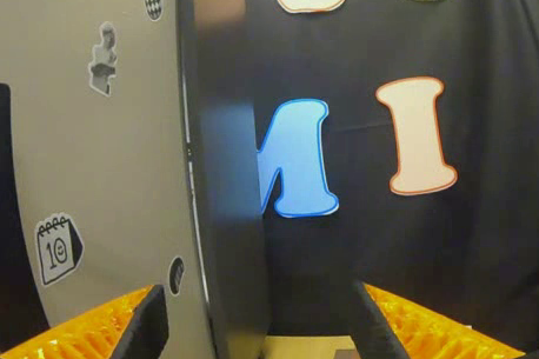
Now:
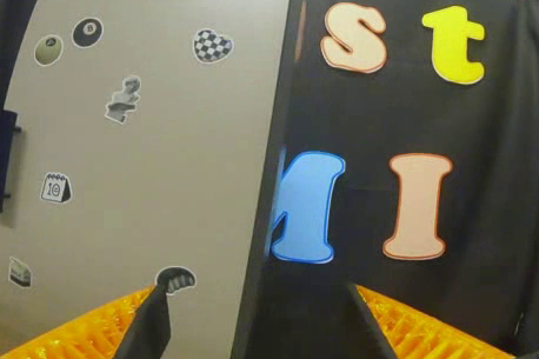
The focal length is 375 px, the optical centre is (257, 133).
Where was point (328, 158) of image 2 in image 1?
[310, 103]
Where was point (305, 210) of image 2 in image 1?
[298, 161]
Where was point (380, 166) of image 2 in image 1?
[367, 101]
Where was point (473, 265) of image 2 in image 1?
[493, 188]
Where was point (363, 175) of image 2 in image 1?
[350, 114]
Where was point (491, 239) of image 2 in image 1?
[508, 160]
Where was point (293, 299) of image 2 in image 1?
[308, 256]
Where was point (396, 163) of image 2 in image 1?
[382, 94]
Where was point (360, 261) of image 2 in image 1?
[370, 205]
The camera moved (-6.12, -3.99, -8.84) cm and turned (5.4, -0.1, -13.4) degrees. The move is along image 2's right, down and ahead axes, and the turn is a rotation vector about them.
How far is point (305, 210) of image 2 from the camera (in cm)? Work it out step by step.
In image 1: (298, 161)
Lens distortion: too large to triangulate
Estimated depth ≈ 85.0 cm
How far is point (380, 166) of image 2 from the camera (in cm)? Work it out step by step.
In image 1: (367, 101)
Lens distortion: too large to triangulate
Estimated depth ≈ 86.4 cm
